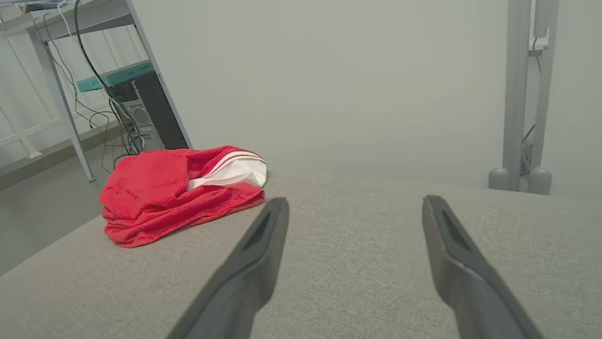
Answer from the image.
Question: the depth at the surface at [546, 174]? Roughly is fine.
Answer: roughly 58 cm

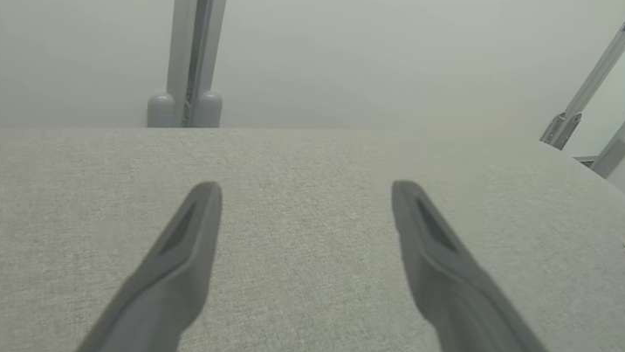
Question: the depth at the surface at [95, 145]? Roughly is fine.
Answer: roughly 31 cm

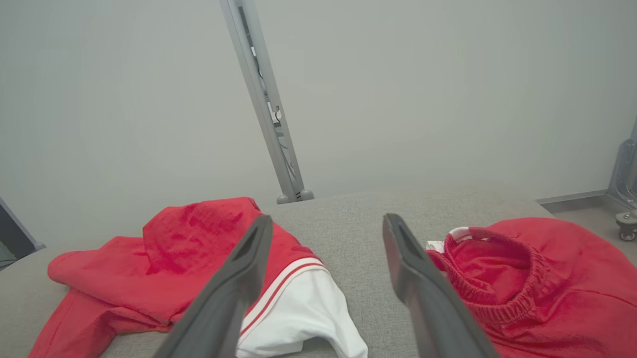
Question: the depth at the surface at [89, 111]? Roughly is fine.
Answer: roughly 75 cm

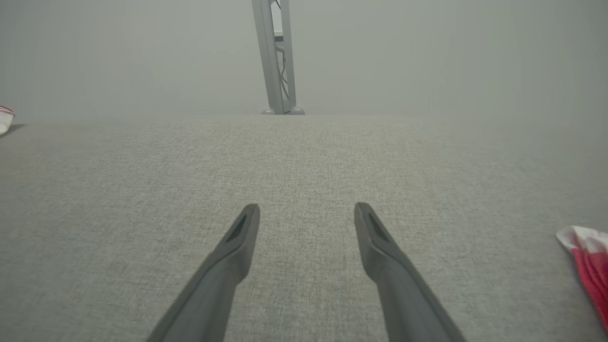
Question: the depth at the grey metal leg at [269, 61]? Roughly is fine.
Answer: roughly 55 cm

